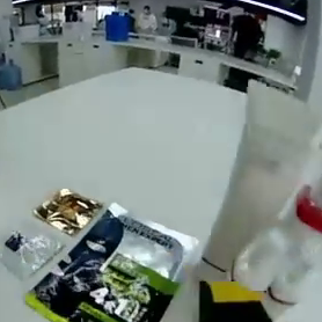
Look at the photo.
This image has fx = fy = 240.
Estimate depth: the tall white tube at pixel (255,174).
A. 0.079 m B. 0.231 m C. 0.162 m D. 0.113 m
C

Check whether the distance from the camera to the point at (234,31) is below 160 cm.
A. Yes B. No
B

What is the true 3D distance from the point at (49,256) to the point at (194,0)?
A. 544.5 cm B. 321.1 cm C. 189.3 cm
A

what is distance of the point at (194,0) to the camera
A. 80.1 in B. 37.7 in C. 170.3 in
C

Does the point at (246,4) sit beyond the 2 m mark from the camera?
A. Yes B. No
A

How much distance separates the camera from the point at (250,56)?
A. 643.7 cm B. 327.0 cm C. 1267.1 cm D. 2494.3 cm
B

